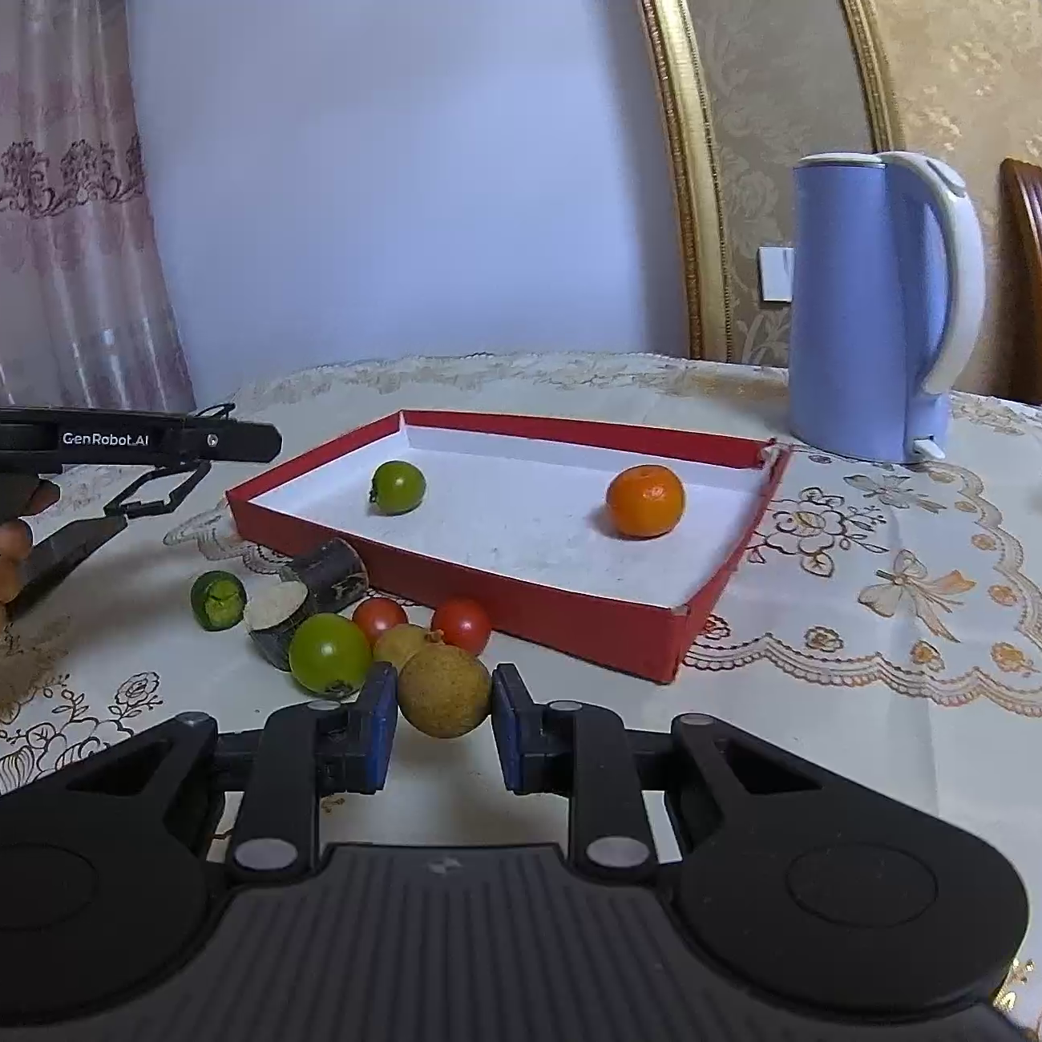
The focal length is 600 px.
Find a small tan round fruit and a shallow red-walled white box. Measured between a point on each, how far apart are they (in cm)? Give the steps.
Small tan round fruit: at (442, 685), depth ≈ 13.0 cm
Shallow red-walled white box: at (510, 530), depth ≈ 35.4 cm
Offset in the image plane ≈ 5.4 cm
Depth offset = 35.4 - 13.0 = 22.4 cm
Distance = √(offset in the image plane² + depth offset²) = √(5.4² + 22.4²) = 23.0 cm
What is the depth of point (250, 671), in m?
0.27
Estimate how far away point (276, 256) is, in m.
1.21
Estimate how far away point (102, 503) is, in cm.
55.4
